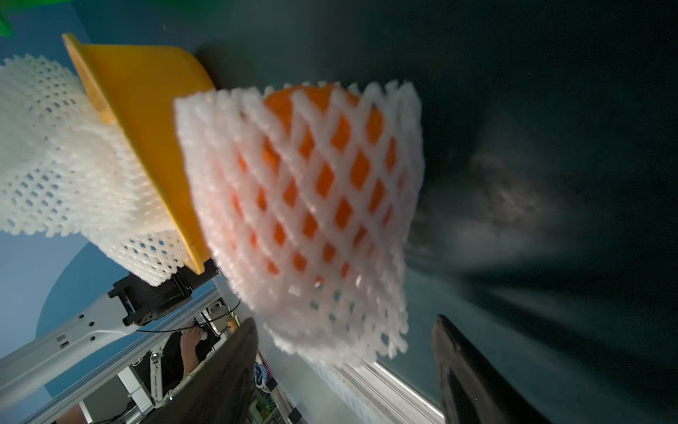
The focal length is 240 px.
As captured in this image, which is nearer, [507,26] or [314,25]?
[507,26]

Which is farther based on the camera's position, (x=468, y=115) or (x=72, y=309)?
(x=72, y=309)

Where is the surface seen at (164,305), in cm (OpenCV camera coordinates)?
(-29.8, 16.9, 40.4)

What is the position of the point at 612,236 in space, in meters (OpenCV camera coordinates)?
(0.072, 0.010, 0.063)

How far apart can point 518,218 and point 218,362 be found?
10.2 cm

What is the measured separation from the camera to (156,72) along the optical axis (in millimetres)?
148

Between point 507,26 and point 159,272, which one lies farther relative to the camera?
point 159,272

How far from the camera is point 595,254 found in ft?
0.219

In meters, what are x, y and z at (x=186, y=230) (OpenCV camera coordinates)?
(-0.094, 0.018, 0.146)

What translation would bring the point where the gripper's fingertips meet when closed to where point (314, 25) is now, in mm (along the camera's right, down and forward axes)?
(-11, -118, 5)

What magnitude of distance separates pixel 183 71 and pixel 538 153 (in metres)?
0.197

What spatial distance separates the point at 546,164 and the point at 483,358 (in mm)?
53

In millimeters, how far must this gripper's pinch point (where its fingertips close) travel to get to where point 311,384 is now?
358

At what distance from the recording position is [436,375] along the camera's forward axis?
2.81 inches

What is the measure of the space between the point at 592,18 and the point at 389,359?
0.190 metres

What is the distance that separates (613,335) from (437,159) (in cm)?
7.2

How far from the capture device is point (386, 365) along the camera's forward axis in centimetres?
17.9

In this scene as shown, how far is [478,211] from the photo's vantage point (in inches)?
3.33

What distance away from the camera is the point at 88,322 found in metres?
0.342

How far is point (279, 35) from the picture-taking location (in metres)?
0.116

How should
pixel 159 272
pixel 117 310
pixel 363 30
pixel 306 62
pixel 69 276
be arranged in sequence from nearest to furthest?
1. pixel 363 30
2. pixel 306 62
3. pixel 159 272
4. pixel 117 310
5. pixel 69 276

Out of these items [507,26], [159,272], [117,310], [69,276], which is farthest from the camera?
[69,276]

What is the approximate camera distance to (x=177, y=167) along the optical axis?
0.145m

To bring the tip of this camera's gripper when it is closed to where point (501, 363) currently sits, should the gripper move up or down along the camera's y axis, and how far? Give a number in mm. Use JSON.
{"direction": "down", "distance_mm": 17}

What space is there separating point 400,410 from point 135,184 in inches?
9.67

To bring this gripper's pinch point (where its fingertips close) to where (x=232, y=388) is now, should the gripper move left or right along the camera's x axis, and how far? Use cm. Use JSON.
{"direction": "left", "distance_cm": 3.3}

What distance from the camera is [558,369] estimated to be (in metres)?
0.088
